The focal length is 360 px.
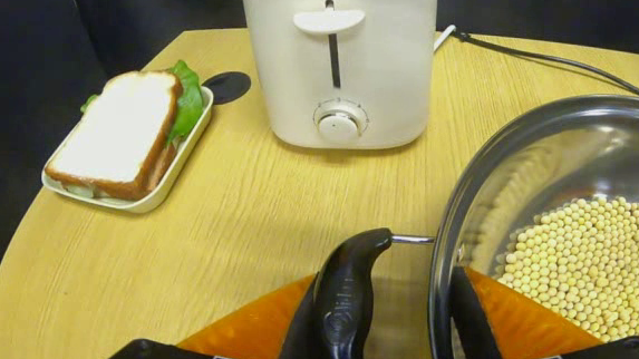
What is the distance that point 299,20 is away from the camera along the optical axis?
6.43 inches

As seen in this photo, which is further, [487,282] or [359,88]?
[359,88]

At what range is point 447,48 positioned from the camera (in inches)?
13.40

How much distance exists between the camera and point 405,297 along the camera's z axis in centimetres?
17.6

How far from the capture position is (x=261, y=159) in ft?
0.837

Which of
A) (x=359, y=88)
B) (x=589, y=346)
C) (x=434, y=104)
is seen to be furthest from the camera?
(x=434, y=104)

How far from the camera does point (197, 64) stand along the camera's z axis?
367 mm

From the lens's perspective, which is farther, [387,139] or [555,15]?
[555,15]

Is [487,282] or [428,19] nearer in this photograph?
[487,282]

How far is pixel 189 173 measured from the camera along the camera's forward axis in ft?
0.828

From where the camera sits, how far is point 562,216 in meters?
0.183

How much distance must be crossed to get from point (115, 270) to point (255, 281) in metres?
0.100

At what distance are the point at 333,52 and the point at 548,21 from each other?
42.5 cm

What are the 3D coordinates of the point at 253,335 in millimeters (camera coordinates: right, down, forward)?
(-24, 59, 108)

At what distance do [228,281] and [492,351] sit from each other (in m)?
0.149

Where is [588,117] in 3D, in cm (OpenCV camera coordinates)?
(15.3, -3.7, 16.0)

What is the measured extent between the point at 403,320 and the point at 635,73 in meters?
0.401

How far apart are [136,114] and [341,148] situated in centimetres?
16.2

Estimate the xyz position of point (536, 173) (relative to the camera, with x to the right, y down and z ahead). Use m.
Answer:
(0.125, -0.001, 0.179)

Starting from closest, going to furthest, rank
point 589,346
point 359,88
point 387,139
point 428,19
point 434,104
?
1. point 589,346
2. point 428,19
3. point 359,88
4. point 387,139
5. point 434,104

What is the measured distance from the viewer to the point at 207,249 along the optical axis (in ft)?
0.684

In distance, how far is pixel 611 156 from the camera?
172 mm

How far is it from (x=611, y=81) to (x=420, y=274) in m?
0.317
